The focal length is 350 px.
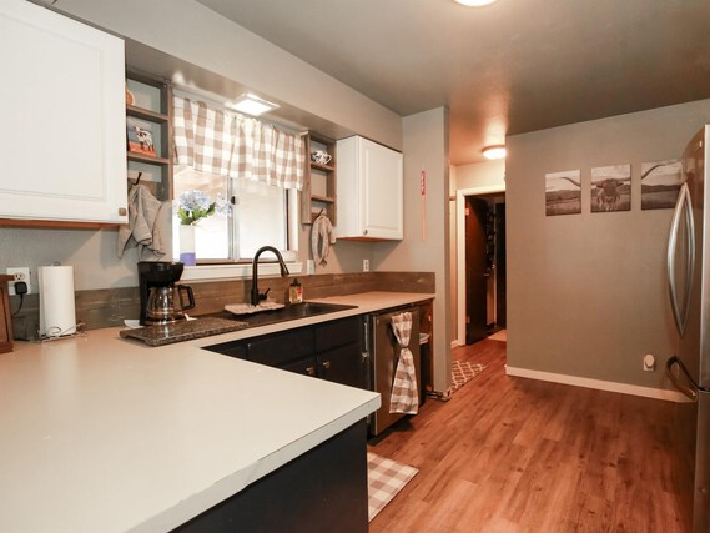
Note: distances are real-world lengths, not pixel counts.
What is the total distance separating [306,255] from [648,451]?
2.53m

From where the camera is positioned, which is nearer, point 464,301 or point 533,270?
point 533,270

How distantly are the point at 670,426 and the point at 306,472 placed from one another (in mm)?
2883

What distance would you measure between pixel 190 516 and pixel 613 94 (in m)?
3.41

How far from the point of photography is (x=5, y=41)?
3.90 feet

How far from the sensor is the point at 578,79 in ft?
7.72

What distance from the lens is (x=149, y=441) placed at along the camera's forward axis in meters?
0.62

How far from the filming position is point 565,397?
9.40 feet

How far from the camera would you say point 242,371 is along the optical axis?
3.23 feet

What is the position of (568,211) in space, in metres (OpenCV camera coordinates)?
(1.98, -0.51, 3.14)

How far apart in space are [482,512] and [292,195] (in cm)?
222

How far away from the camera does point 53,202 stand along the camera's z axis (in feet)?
4.21

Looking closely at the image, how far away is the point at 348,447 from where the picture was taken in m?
0.79

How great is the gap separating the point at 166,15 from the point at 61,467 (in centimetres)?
179

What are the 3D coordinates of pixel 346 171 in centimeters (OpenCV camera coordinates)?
(-6, -73, 271)

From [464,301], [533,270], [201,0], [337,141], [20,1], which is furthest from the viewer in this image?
[464,301]

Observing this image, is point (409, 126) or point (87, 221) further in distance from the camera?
point (409, 126)

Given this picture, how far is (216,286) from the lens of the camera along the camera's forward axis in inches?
82.2

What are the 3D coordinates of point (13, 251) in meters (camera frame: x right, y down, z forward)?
(-1.35, -0.06, 1.45)

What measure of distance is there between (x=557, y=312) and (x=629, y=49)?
214cm

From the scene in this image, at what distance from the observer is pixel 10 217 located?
3.98 ft

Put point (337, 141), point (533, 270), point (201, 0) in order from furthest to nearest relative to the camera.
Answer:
point (533, 270) > point (337, 141) > point (201, 0)

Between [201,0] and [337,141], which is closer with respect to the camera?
[201,0]
